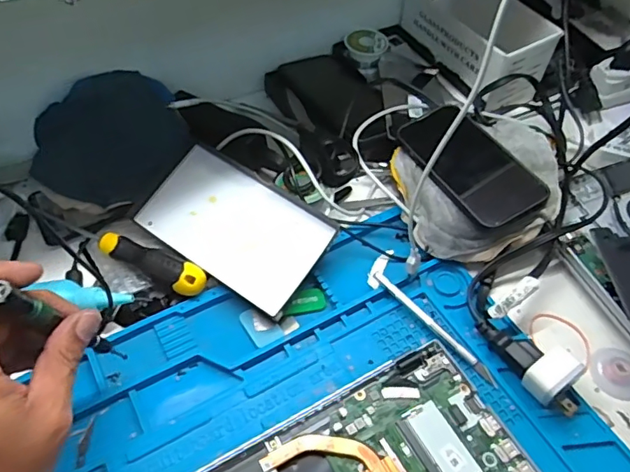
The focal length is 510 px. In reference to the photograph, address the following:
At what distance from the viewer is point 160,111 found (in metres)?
0.52

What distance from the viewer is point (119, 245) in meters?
0.46

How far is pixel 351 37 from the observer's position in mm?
630

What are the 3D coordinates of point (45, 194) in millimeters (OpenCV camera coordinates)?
(-267, -41, 503)

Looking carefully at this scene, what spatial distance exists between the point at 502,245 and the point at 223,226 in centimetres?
26.0

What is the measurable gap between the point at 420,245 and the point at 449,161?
0.280 feet

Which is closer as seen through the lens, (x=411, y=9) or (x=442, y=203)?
(x=442, y=203)

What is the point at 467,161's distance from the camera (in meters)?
0.49

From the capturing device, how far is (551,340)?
1.465 feet

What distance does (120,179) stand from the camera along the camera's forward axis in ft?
1.67

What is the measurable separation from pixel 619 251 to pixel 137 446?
1.433 feet

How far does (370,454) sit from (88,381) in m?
0.22

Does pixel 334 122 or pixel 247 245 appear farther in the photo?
pixel 334 122

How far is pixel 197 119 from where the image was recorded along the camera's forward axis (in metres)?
0.55

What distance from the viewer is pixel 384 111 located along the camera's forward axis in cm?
56.1

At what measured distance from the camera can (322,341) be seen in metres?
0.43

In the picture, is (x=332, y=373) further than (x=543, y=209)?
No

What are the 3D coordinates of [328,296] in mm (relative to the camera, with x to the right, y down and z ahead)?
(12, 55, 457)

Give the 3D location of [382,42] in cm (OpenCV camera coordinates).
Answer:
(8.3, -24.0, 62.8)

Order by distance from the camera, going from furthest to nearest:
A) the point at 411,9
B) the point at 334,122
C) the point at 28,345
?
1. the point at 411,9
2. the point at 334,122
3. the point at 28,345

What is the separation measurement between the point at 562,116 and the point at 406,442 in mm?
415

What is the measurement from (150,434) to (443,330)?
251mm

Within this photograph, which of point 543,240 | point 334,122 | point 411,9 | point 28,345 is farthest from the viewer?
point 411,9
